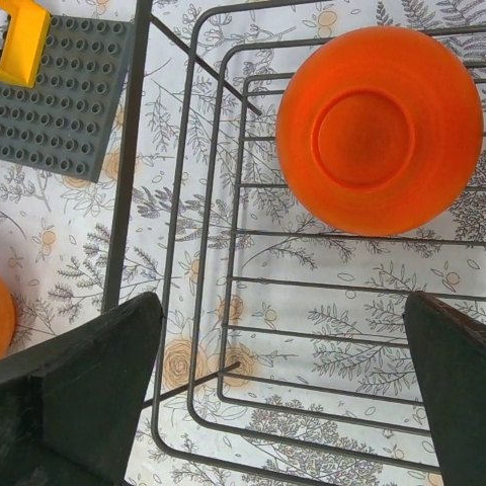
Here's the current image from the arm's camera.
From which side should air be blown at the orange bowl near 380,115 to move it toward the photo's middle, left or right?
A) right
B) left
A
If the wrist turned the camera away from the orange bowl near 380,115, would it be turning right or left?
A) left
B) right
A
